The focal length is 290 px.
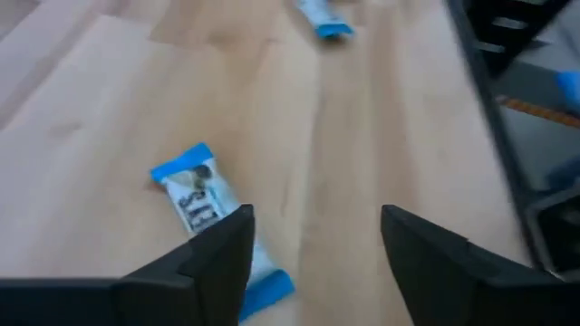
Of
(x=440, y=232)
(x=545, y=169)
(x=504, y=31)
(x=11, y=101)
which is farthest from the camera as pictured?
(x=504, y=31)

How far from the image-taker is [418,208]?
0.181m

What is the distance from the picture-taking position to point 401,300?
15.1 cm

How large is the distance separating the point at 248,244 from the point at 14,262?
120 mm

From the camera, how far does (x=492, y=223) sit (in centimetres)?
18.4

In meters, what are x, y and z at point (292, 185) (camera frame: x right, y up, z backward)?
(0.000, -0.012, -0.176)

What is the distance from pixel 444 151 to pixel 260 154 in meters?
0.132

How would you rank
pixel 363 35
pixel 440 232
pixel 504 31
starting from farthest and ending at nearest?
1. pixel 504 31
2. pixel 363 35
3. pixel 440 232

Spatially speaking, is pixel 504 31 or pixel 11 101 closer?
pixel 11 101

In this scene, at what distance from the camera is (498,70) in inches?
20.81

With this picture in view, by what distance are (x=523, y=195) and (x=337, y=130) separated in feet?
0.433

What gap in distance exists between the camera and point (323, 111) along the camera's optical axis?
21.2 centimetres

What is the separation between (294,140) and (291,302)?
0.322 ft

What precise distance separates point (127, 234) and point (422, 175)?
17.9cm

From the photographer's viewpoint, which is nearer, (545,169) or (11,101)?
(11,101)

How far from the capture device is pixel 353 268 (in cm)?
15.6

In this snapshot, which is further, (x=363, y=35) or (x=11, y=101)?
(x=363, y=35)

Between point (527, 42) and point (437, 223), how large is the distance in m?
0.487

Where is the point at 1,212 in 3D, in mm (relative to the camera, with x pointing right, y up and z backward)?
(-143, -23, -142)

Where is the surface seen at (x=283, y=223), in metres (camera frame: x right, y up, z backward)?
(-0.005, -0.032, -0.163)

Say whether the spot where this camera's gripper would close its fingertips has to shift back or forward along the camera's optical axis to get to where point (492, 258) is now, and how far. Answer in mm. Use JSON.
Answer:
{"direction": "back", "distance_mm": 44}

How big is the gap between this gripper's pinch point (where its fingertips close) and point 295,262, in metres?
0.054

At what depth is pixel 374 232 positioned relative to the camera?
16.9 cm

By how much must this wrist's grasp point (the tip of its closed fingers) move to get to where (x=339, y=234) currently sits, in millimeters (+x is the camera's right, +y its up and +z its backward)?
(16, -19, -55)

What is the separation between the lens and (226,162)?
6.98 inches

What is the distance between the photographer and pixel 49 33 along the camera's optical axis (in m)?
0.210

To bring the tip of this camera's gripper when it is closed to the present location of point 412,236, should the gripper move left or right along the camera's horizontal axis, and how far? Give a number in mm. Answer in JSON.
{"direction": "right", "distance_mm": 24}
